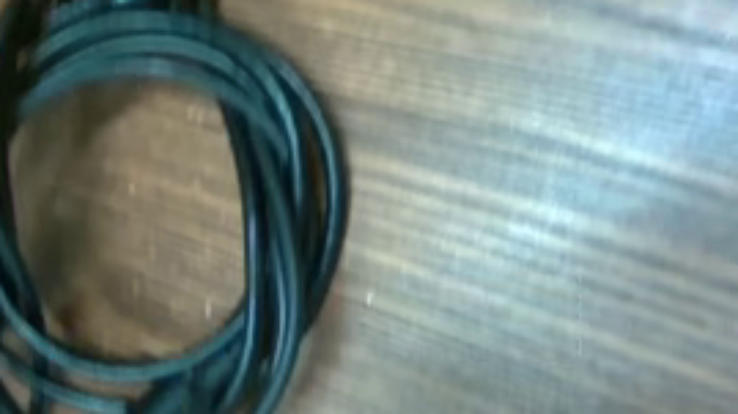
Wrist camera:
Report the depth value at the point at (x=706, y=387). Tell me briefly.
Maybe 18.8 centimetres.
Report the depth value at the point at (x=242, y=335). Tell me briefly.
Maybe 20.6 centimetres.
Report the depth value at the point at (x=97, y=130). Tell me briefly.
Maybe 23.4 centimetres.
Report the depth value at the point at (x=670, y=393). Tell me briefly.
Maybe 19.0 centimetres.
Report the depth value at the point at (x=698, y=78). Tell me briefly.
Maybe 19.0 centimetres.
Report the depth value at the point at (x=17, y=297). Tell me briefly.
Maybe 21.7 centimetres.
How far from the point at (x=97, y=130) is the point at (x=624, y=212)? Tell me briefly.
It comes to 13.3 centimetres.
